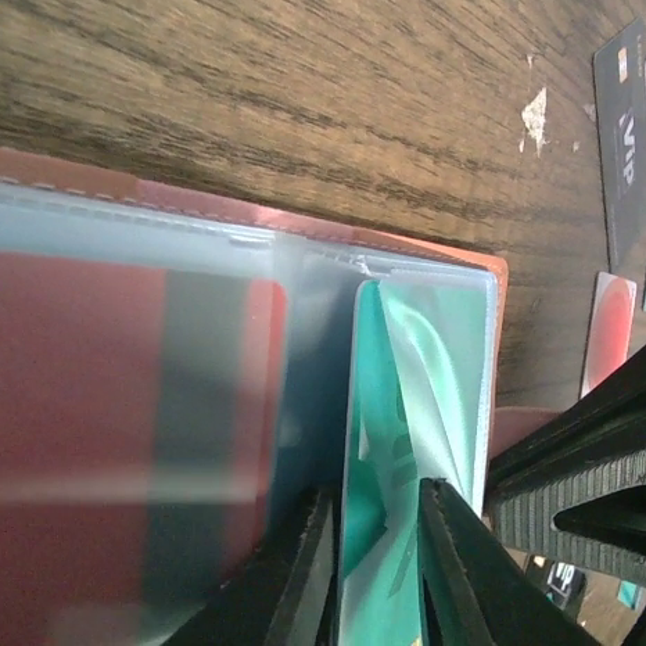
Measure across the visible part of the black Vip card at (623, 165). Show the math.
True span ≈ 8.5 cm
Edges: (619, 34), (627, 253)
Apparent span = √((627 - 619)² + (253 - 34)²) = 219 px
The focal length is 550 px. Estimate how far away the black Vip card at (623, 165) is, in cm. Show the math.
Depth = focal length × true span / apparent span = 550 × 8.5 / 219 = 21.3 cm
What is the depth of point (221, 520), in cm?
8.1
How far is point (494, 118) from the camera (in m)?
0.134
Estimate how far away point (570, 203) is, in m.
0.177
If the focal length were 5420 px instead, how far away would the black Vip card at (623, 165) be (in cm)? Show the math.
Depth = focal length × true span / apparent span = 5420 × 8.5 / 219 = 210.4 cm
